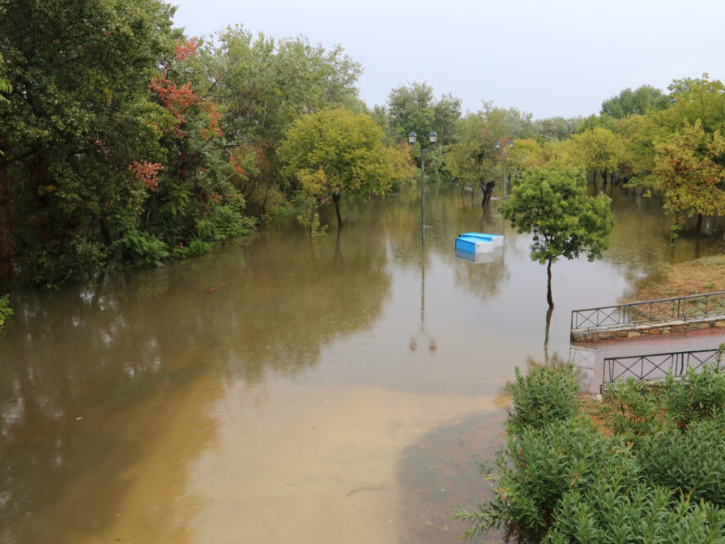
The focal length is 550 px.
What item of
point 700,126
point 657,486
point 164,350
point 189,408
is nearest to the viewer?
point 657,486

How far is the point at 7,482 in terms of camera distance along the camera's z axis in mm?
9341

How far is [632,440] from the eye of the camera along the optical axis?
7997 mm

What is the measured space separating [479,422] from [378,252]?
1803 cm

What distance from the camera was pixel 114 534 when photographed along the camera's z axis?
801 centimetres

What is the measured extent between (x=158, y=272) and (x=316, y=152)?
13.4 metres

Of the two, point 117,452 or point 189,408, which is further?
point 189,408

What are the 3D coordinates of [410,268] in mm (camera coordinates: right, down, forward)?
(2149, -148, 24781)

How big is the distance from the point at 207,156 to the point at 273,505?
2073cm

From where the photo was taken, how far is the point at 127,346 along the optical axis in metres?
15.8

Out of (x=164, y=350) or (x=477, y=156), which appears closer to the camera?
(x=164, y=350)

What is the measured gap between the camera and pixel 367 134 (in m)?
35.3

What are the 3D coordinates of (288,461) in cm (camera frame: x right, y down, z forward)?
(-134, 344, 991)

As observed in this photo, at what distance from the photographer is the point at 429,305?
63.1 feet

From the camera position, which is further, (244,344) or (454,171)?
(454,171)

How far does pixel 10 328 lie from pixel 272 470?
1223cm

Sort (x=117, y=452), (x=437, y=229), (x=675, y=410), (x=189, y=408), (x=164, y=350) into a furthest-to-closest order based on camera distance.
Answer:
(x=437, y=229) > (x=164, y=350) > (x=189, y=408) > (x=117, y=452) > (x=675, y=410)

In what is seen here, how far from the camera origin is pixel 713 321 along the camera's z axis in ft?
49.8

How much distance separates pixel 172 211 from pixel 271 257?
531 centimetres

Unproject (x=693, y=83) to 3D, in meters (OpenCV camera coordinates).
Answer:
(19.85, -11.35, 33.47)

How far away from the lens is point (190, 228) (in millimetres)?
29207

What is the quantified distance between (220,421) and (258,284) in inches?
437

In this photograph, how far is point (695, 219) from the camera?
3607 centimetres
